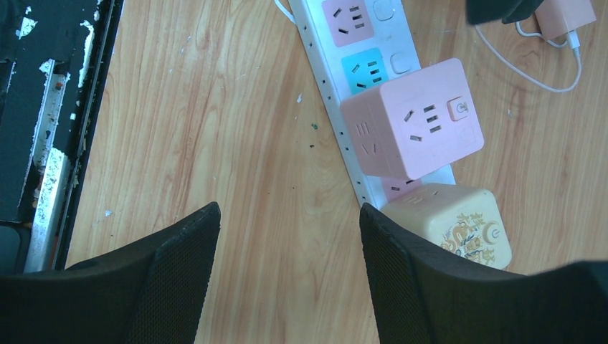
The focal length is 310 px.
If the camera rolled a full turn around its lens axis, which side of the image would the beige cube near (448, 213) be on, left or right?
right
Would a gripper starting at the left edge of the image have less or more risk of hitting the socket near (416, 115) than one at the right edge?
less
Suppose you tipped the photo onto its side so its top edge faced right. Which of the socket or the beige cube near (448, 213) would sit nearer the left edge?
the beige cube
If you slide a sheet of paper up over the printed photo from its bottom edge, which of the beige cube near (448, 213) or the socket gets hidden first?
the beige cube
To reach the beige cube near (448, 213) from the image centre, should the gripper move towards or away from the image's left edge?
away from
